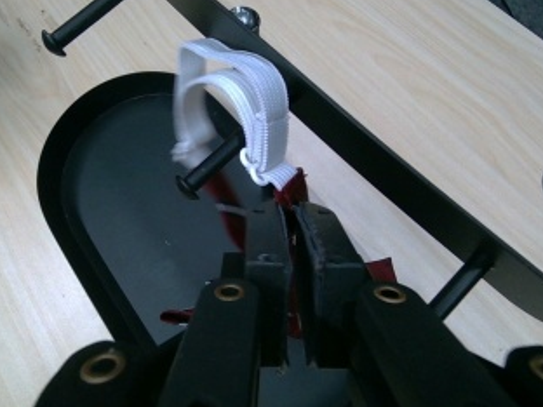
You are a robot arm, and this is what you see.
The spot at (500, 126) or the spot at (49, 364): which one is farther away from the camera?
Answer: the spot at (500, 126)
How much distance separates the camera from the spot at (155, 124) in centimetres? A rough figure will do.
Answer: 31 centimeters
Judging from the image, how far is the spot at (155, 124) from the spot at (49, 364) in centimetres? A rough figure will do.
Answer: 20 centimeters
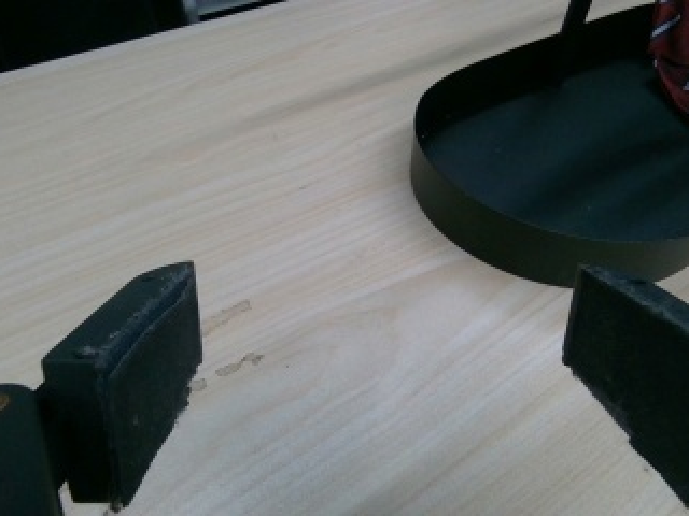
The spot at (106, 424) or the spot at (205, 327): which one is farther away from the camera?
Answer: the spot at (205, 327)
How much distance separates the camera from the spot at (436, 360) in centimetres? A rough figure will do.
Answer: 18 centimeters
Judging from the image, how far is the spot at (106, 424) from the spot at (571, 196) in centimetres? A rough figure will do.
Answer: 24 centimeters
